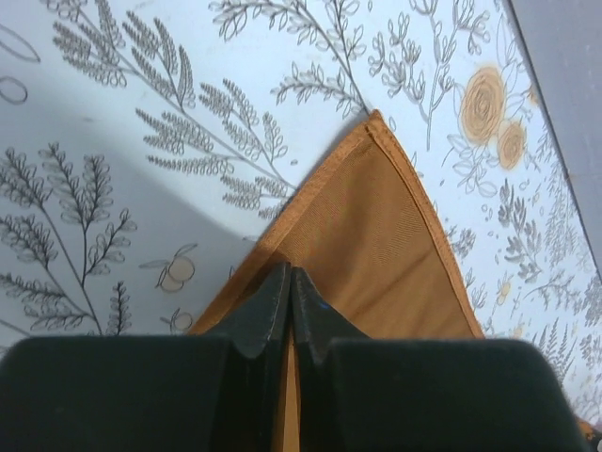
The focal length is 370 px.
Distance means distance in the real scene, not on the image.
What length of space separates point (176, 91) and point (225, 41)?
0.91 inches

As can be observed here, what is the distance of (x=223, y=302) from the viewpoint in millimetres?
141

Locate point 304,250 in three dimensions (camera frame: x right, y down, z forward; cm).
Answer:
(0.4, 0.9, 15.4)

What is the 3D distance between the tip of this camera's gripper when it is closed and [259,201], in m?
0.032

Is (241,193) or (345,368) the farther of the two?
(241,193)

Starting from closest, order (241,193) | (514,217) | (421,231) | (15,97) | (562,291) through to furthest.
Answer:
(15,97)
(241,193)
(421,231)
(514,217)
(562,291)

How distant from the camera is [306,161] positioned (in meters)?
0.146

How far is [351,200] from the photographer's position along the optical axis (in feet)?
0.526

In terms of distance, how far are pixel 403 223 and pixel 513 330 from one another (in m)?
0.180

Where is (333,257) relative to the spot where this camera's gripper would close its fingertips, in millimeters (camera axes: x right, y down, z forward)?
(19, -6, 13)

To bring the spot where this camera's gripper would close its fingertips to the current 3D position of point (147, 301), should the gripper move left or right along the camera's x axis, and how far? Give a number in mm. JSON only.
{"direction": "left", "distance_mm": 49}

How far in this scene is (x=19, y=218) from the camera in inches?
3.99

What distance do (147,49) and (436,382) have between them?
115 millimetres

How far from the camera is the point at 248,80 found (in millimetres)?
126

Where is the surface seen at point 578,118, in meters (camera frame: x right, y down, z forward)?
(0.193, -0.076, 0.248)

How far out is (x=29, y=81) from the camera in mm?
95

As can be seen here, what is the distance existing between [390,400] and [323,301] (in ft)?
0.241

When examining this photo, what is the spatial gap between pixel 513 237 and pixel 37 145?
26.8cm

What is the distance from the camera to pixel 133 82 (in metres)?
0.107

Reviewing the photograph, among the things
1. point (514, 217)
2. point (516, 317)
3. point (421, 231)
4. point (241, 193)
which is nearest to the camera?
point (241, 193)

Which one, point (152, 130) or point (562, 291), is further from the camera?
point (562, 291)

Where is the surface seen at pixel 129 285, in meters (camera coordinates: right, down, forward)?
(-0.055, 0.019, 0.122)

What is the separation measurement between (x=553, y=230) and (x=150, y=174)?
0.296 metres

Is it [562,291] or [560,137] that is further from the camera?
[562,291]

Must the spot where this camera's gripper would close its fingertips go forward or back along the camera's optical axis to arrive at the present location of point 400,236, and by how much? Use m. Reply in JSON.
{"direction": "forward", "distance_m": 0.033}

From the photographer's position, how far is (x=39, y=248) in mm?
105

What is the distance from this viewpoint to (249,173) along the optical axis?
13.5cm
